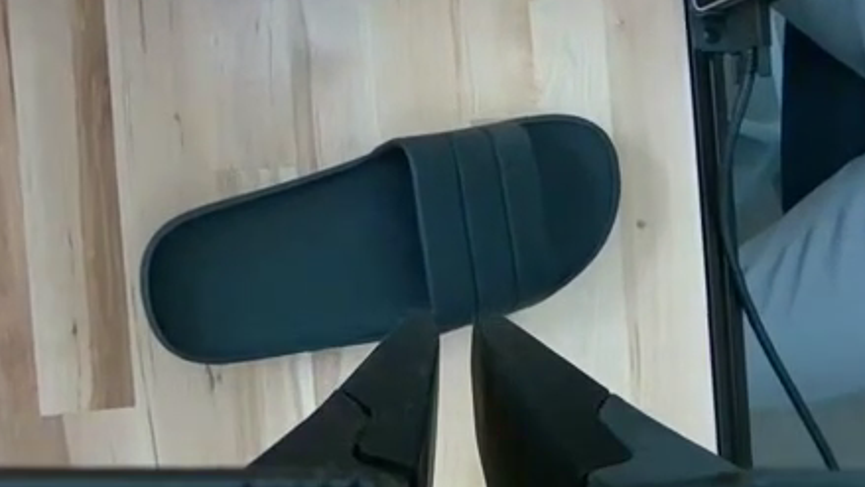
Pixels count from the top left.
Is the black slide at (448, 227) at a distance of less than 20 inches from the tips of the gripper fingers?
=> yes
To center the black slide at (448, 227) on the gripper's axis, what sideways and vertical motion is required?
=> 0.3 inches right; 1.5 inches down
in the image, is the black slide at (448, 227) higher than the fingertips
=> yes
